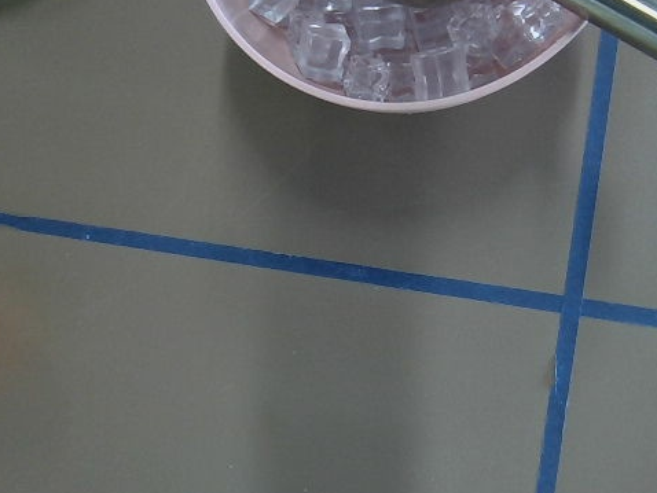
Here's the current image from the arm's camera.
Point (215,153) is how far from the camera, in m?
0.383 meters.
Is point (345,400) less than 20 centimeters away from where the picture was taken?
no
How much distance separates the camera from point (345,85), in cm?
31.9 centimeters or so.
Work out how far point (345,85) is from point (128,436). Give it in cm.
Straight line: 24.5 centimeters.
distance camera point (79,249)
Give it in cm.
Point (79,249) sits about 39.7 centimeters away.
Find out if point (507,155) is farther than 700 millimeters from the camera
no
